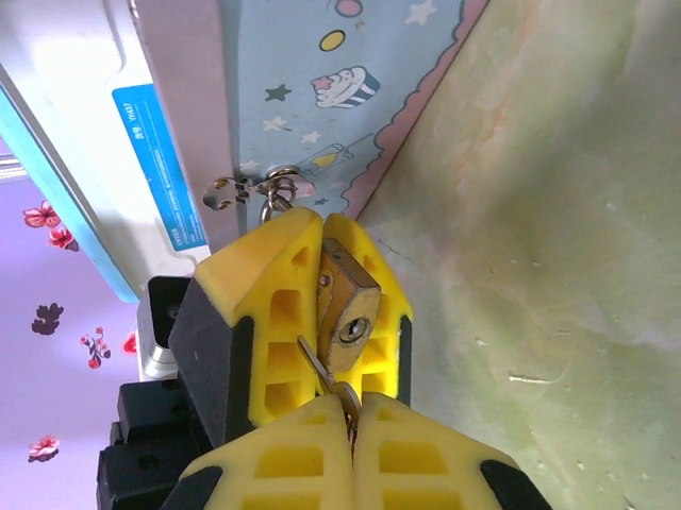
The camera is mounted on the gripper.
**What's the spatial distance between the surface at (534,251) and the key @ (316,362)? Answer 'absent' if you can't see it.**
about 6.1 centimetres

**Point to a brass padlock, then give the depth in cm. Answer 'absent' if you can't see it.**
(350,303), 10.3 centimetres

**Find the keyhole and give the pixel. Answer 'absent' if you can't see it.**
(353,330)

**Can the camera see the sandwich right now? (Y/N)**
N

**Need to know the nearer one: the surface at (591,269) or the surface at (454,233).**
the surface at (591,269)

